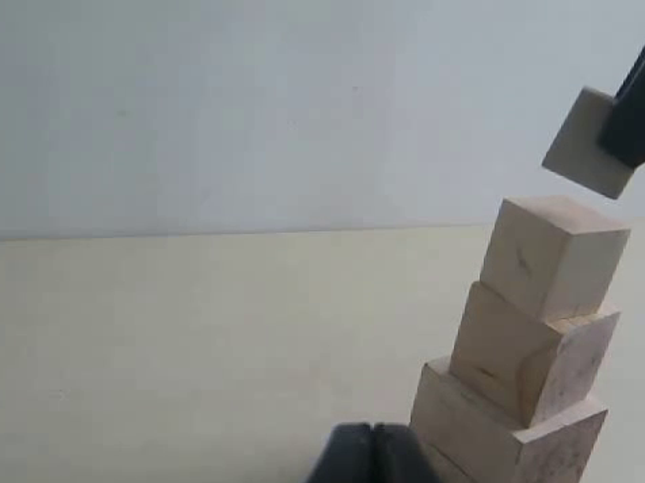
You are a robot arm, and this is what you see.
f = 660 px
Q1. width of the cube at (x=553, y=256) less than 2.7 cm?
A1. No

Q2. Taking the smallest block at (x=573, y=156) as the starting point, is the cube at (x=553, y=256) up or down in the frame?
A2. Down

